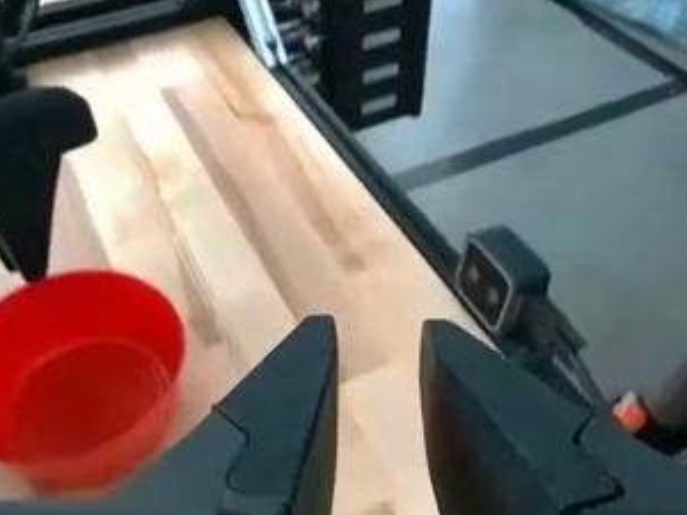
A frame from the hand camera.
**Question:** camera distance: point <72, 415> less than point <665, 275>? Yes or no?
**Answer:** Yes.

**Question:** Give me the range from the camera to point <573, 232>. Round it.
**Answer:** It's about 64 inches away.

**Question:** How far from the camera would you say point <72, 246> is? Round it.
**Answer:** About 20 inches from the camera.

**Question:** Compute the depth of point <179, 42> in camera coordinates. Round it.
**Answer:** I'd estimate 27 inches.

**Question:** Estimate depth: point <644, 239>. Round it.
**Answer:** Estimated at 63 inches.

